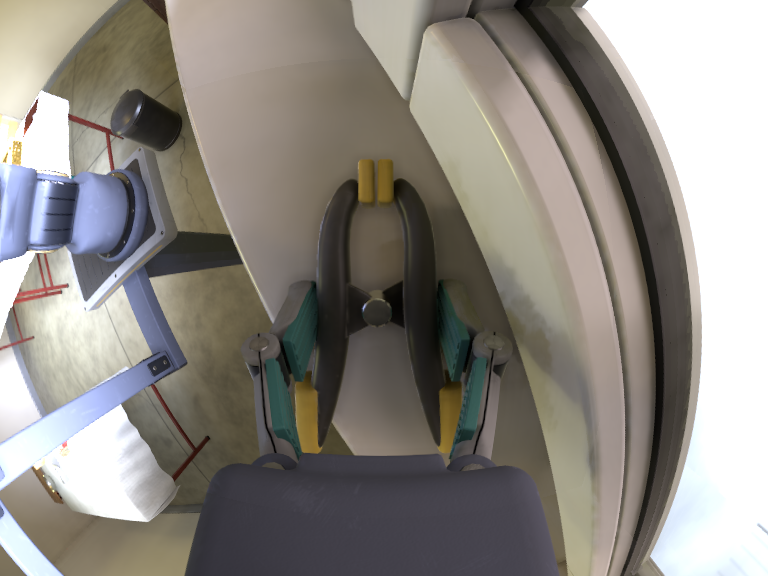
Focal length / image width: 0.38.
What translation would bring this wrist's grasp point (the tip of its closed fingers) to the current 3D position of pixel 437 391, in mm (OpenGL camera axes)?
(29, -38, 0)

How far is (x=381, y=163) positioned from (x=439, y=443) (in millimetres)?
143

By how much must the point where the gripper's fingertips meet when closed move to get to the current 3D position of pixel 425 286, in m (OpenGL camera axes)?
(0.021, 0.013, 0.008)

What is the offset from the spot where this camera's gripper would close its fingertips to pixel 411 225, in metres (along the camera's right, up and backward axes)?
(0.015, 0.039, 0.012)

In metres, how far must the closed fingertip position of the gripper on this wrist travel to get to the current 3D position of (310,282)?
0.035

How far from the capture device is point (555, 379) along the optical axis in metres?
0.097

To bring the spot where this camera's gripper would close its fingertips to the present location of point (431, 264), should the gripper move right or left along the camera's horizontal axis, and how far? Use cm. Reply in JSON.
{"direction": "right", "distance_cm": 2.4}

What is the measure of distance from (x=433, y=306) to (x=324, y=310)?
0.160 ft

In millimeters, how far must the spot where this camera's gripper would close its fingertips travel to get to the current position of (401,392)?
72

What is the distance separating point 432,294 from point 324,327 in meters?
0.051

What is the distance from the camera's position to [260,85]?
0.498ft

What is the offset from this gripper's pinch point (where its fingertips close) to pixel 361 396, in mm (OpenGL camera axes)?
(-11, -58, -44)

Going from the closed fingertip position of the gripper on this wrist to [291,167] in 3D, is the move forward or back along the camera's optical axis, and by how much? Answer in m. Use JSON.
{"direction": "forward", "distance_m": 0.025}

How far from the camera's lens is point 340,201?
122 mm

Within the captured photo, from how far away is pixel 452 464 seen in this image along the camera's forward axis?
0.061 metres

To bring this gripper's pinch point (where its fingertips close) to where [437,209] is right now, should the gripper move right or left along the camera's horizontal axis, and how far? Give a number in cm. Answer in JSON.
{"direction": "right", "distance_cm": 3.4}

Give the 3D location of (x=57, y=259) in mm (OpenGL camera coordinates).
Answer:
(-2591, 226, -1261)

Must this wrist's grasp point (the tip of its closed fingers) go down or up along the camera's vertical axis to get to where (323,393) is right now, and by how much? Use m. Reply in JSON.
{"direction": "down", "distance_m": 0.039}

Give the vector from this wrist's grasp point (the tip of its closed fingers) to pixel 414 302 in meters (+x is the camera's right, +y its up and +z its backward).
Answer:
(0.017, 0.006, 0.007)

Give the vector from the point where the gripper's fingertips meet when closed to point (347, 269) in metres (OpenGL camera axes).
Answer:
(-0.013, 0.021, 0.006)
